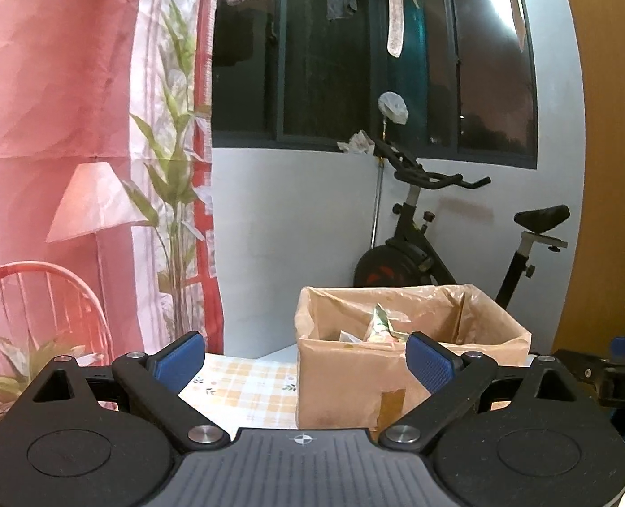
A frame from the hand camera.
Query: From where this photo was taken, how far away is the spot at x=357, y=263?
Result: 1890 mm
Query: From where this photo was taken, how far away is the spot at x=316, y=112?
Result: 1700 mm
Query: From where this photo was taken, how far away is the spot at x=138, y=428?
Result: 56 mm
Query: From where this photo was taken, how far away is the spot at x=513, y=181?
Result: 1327 mm
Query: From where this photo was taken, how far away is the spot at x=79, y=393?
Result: 64 mm
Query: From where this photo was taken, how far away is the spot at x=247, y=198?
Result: 1355 mm
